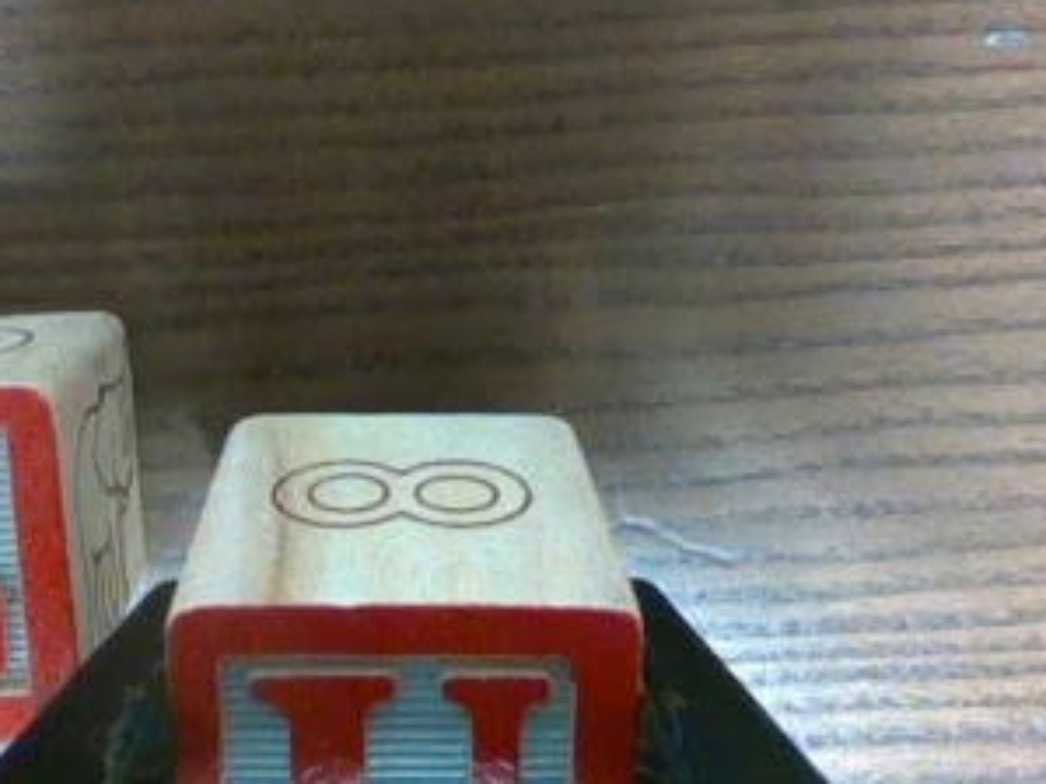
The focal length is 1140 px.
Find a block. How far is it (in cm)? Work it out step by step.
Location: (400, 635)
Edge pixels: (169, 647), (638, 647)
Size in the image = 638 - 169 = 469 px
True size: about 2.9 cm
Distance from the camera = focal length * true size / size in the image = 1140 * 2.9 / 469 = 7.0 cm
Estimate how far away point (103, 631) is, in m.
0.10
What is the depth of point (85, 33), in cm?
11.4
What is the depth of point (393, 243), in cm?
11.7
